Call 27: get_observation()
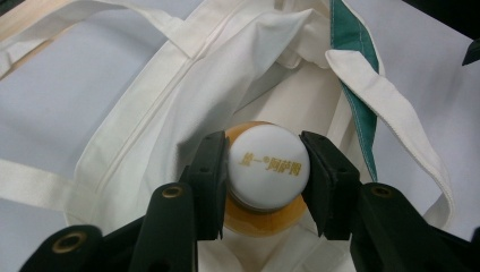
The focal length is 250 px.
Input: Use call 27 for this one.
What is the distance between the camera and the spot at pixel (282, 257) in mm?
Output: It's about 184mm away.
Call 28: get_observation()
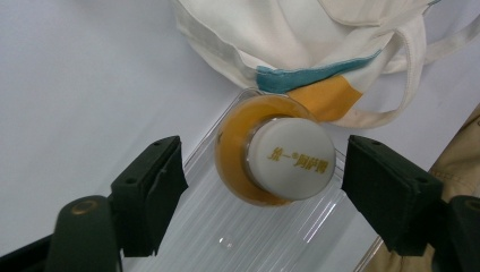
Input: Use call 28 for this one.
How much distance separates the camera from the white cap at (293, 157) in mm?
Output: About 84mm.
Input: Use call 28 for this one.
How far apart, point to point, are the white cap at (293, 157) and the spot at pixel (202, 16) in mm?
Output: roughly 174mm
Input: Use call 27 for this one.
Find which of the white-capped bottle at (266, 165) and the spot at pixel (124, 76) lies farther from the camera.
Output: I think the spot at pixel (124, 76).
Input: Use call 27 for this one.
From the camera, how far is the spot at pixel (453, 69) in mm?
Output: It's about 315mm away.
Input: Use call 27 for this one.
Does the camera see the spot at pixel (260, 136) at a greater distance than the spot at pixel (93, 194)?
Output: No.
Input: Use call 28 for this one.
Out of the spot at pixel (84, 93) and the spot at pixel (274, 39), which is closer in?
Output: The spot at pixel (274, 39).
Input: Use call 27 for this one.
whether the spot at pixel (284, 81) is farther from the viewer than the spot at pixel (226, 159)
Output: Yes.
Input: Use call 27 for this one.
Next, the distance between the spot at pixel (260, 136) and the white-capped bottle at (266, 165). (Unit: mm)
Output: Around 11mm.
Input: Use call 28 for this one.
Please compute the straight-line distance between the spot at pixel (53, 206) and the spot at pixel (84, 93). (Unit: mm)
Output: The distance is about 115mm.
